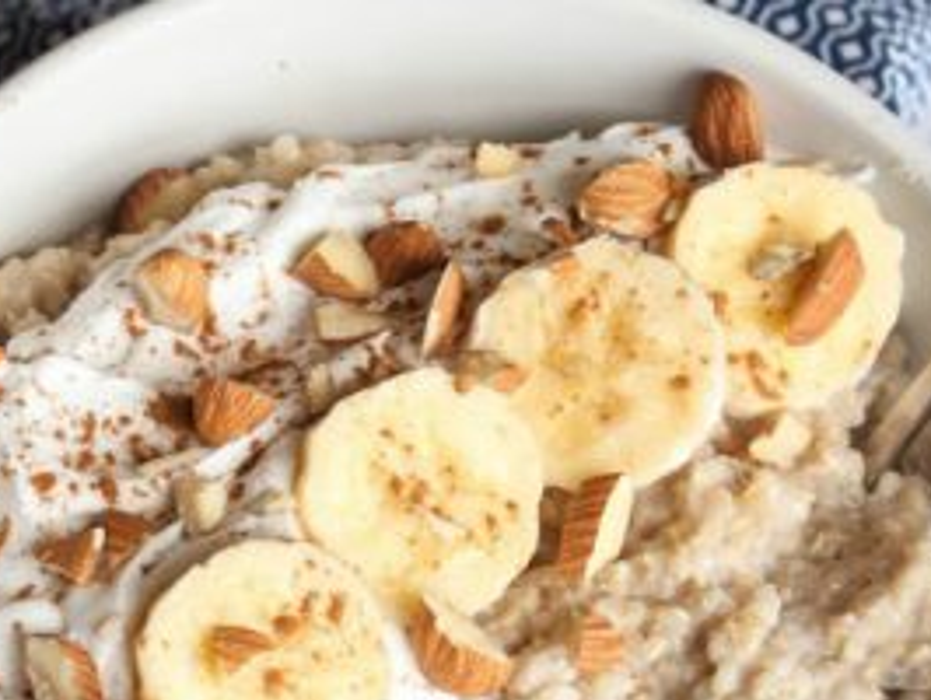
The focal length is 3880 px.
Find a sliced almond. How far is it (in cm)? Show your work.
Pixel: (827, 288)
Edges: (796, 344), (852, 236)
Size in the image = √((852 - 796)² + (344 - 236)²) = 122 px
Real size ≈ 1.5 cm
Depth = focal length · real size / size in the image = 3880 · 1.5 / 122 = 47.7 cm
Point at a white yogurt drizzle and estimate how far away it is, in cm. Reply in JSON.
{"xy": [138, 456], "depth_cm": 46.2}
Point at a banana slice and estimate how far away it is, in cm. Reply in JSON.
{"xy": [267, 663], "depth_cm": 43.7}
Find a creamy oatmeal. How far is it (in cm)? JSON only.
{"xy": [453, 586], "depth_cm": 44.7}
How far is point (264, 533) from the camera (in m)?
0.445
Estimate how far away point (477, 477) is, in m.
0.452
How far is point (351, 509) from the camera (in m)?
0.448
